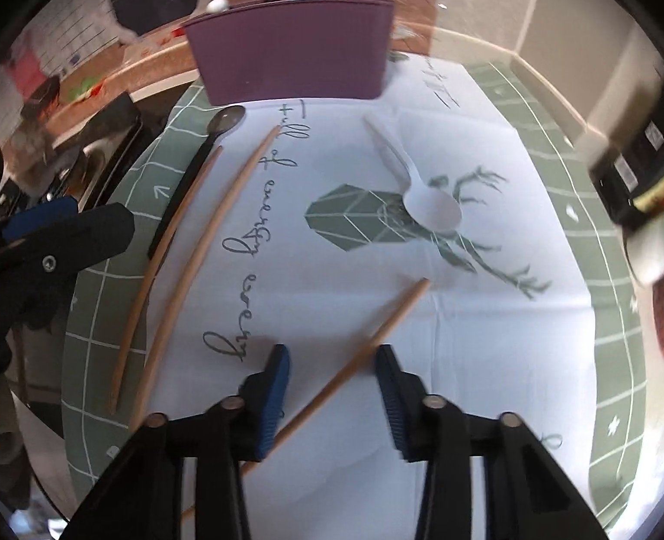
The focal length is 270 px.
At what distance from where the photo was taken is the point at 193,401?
0.112 m

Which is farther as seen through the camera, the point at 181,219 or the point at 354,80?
the point at 354,80

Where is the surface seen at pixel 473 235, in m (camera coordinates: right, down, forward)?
(0.091, -0.023, 0.154)

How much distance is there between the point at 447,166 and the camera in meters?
0.180

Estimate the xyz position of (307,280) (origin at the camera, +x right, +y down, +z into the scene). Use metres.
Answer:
(-0.013, 0.005, 0.140)

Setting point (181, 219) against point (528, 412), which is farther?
point (181, 219)

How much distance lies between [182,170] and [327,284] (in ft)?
0.498

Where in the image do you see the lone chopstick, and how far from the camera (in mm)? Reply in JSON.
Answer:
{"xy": [386, 331], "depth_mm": 126}

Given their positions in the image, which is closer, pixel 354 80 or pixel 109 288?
pixel 109 288

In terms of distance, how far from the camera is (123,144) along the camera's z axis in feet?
0.647

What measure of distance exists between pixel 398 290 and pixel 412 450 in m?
0.089

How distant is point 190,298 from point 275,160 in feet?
0.376

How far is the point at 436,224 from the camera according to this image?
0.477 ft

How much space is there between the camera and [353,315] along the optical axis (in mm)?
131

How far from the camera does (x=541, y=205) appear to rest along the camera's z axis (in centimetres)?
16.7

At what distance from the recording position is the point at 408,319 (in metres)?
0.129

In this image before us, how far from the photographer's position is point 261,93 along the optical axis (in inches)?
8.36
